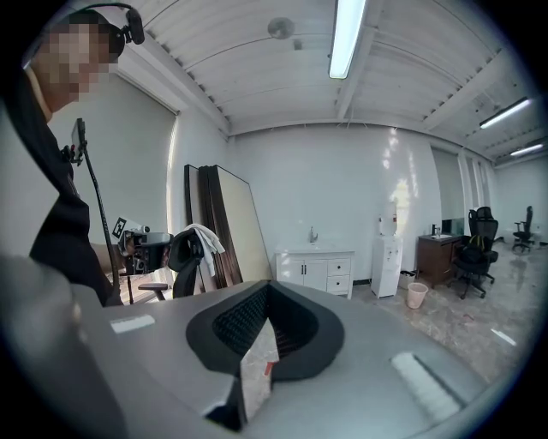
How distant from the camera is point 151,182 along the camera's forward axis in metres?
1.05

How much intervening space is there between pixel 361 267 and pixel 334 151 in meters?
1.99

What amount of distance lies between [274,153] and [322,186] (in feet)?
3.21

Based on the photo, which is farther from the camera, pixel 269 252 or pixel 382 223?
pixel 269 252

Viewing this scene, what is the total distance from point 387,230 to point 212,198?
225.4 centimetres

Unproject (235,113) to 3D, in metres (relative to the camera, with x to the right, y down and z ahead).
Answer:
(-0.555, -1.755, 1.823)

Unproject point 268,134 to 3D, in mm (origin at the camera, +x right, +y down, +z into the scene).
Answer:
(-6, -1509, 2126)

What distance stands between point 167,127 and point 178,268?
1.70m

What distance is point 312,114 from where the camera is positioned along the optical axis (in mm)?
1759

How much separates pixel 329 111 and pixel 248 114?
4.473ft

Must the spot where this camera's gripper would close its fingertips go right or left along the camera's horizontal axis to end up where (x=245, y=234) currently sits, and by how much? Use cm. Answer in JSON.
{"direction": "left", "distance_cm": 28.3}

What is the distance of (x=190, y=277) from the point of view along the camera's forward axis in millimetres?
483

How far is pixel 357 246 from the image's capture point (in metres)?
1.83

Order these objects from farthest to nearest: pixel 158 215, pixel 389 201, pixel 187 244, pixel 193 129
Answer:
pixel 389 201, pixel 193 129, pixel 158 215, pixel 187 244

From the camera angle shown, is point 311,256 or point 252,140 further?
point 252,140

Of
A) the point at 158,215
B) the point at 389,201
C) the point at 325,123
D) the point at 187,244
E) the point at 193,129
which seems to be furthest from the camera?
the point at 325,123

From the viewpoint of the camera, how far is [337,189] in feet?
6.22

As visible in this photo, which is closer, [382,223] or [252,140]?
[382,223]

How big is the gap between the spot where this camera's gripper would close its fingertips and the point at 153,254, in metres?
0.33

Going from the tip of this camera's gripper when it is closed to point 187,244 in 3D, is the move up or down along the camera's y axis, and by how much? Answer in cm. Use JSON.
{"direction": "down", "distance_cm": 8.2}

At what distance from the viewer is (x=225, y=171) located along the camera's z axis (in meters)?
1.49

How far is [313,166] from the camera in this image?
1971 mm

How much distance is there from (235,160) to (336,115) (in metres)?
1.91

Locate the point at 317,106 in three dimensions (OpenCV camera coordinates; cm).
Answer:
(79.1, -180.3, 166.9)

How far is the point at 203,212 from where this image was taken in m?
1.35

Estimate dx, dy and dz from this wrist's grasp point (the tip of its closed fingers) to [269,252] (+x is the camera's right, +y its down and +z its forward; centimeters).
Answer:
(1.5, 54.1, 203.6)

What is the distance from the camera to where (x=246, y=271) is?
4.421ft
